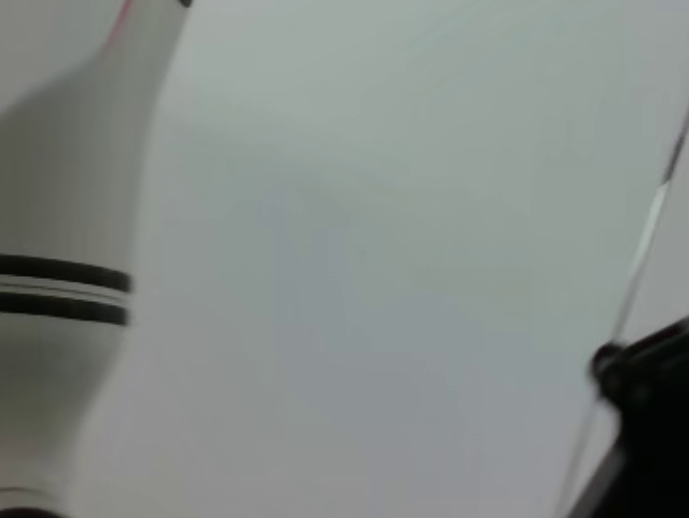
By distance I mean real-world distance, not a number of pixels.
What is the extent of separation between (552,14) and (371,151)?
0.622 feet

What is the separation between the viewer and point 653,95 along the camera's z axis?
0.848 metres

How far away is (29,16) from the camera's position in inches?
11.53

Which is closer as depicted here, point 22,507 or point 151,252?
point 22,507

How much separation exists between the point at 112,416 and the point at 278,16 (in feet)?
1.003

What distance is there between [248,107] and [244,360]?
17.9cm

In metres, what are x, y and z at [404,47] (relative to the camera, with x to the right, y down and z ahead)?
(0.043, -0.152, 0.834)

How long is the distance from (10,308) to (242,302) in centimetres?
36.0

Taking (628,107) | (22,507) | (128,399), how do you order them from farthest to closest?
(628,107) → (128,399) → (22,507)

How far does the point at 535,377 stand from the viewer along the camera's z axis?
74.8 cm

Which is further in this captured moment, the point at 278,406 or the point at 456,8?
the point at 456,8

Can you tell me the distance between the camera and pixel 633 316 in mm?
775

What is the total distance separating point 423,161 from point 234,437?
0.229m

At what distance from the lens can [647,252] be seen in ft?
2.608

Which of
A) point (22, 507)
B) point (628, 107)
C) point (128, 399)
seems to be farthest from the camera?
point (628, 107)

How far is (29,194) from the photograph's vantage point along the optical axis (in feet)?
1.275

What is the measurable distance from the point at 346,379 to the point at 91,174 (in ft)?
1.197

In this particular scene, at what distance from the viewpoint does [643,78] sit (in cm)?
85.2

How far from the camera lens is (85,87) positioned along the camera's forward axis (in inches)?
15.36

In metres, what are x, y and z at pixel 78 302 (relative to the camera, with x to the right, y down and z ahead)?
(-0.086, 0.014, 0.389)

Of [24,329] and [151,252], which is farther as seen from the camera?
[151,252]

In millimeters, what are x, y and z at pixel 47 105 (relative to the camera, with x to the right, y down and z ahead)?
(-97, -50, 389)

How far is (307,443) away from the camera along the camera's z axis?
713 millimetres
